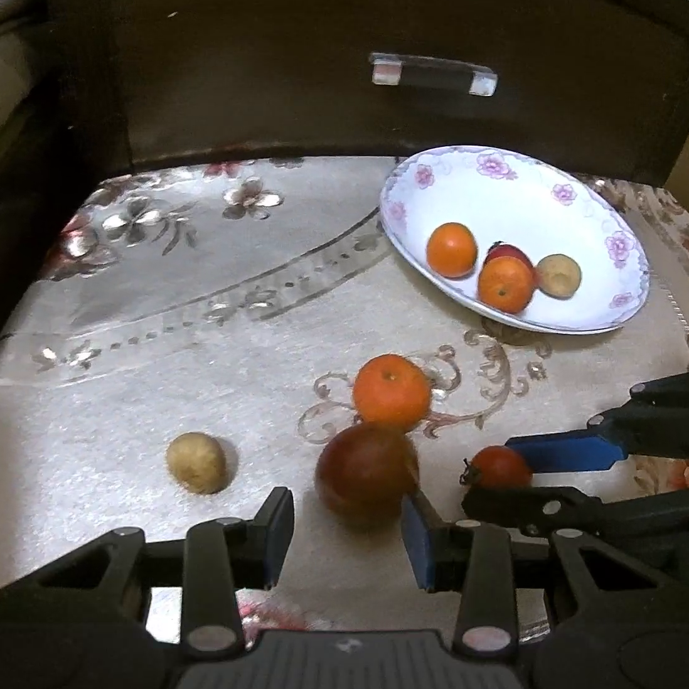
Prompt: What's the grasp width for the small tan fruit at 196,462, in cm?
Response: That'd be about 2.6 centimeters.

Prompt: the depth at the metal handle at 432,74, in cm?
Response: Roughly 26.3 centimeters.

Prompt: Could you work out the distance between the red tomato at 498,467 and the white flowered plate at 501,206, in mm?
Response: About 215 millimeters.

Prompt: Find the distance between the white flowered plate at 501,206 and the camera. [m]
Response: Estimated at 0.308 meters.

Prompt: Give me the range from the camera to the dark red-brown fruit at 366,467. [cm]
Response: About 17.0 centimeters.

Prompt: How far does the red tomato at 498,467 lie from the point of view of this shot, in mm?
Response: 182 millimeters or so.

